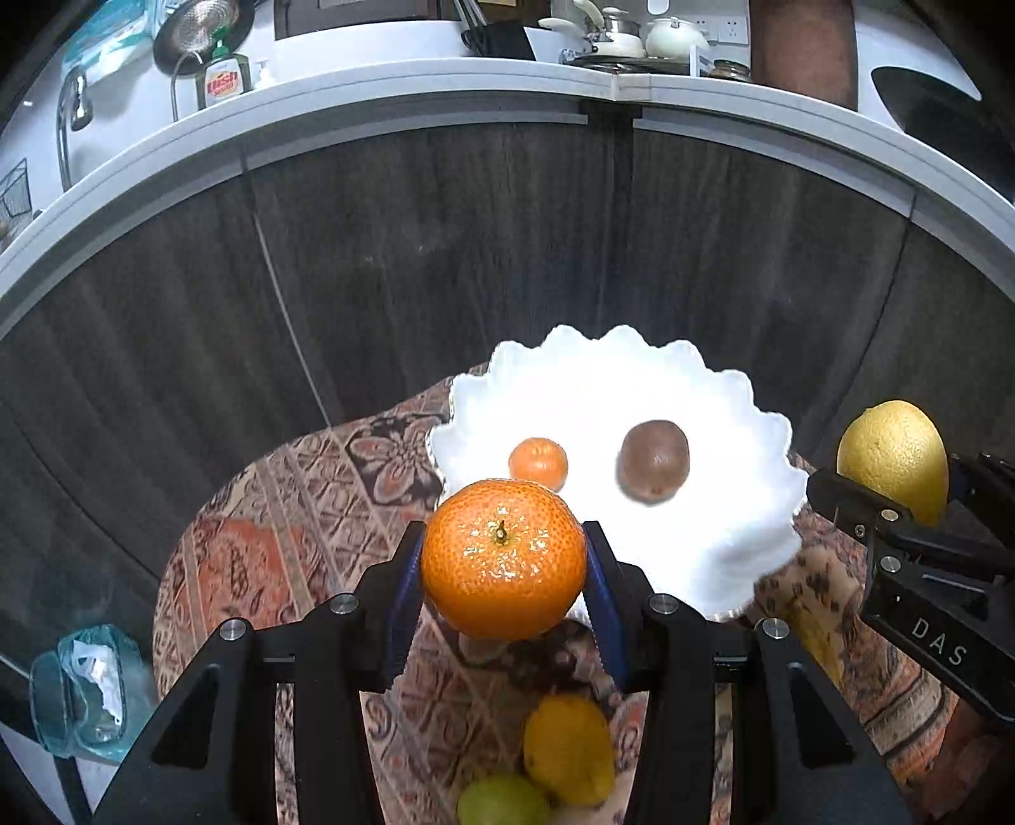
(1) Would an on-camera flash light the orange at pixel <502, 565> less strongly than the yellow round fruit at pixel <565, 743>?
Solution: no
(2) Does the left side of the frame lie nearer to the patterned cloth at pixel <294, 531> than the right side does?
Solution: yes
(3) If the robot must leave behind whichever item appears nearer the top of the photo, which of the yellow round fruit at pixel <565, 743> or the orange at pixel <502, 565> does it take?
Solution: the yellow round fruit
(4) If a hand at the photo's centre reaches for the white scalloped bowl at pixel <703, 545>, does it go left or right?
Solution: right
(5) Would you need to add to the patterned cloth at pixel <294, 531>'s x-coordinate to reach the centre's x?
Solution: yes
